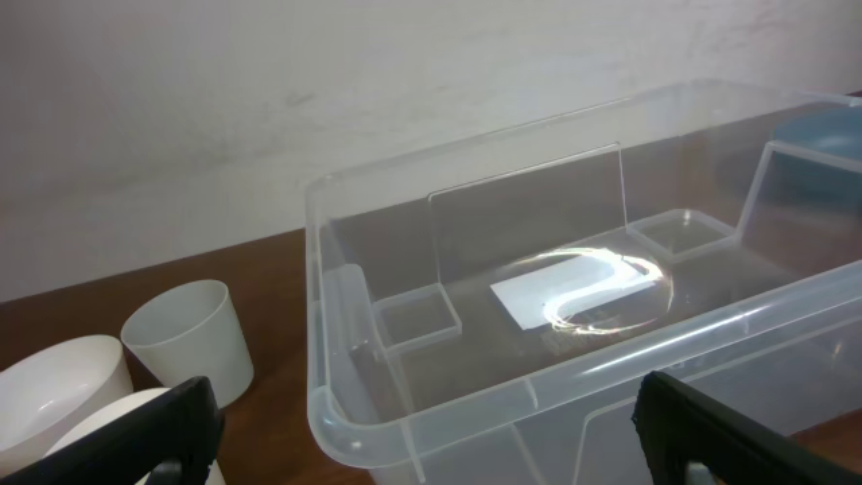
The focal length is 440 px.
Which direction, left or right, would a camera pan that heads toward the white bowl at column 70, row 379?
Left

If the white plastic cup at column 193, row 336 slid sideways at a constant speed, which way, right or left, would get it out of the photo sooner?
Left

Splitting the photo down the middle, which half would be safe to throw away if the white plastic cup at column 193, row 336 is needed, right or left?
Right

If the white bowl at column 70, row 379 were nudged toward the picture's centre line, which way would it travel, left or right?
Right

